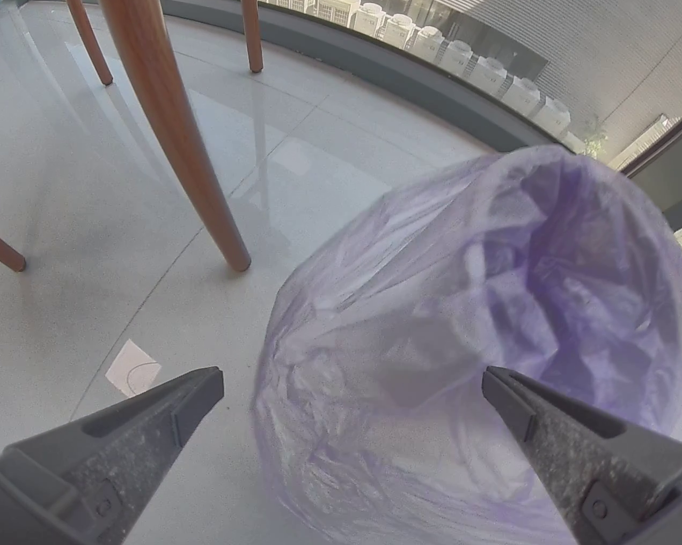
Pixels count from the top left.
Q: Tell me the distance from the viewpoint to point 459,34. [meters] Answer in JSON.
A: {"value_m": 0.400}
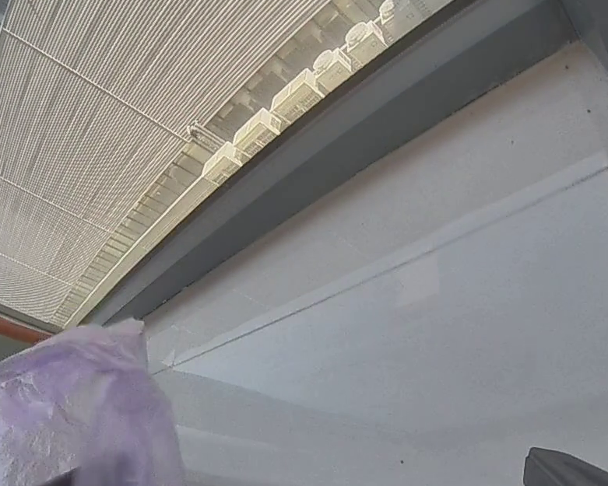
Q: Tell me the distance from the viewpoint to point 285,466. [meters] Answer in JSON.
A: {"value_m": 0.317}
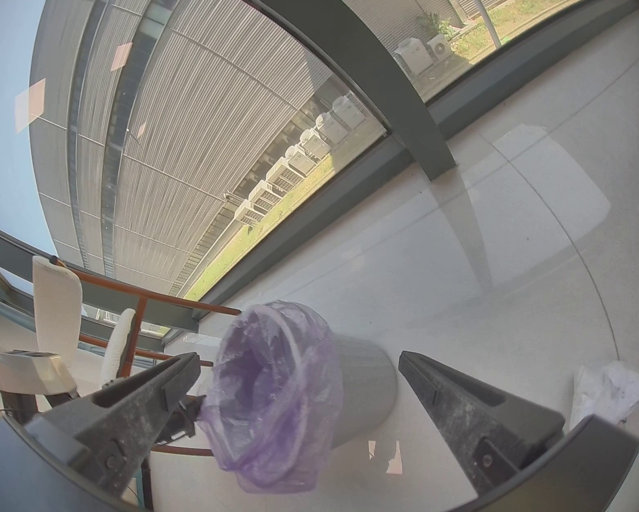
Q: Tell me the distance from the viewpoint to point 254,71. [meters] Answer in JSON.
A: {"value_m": 0.330}
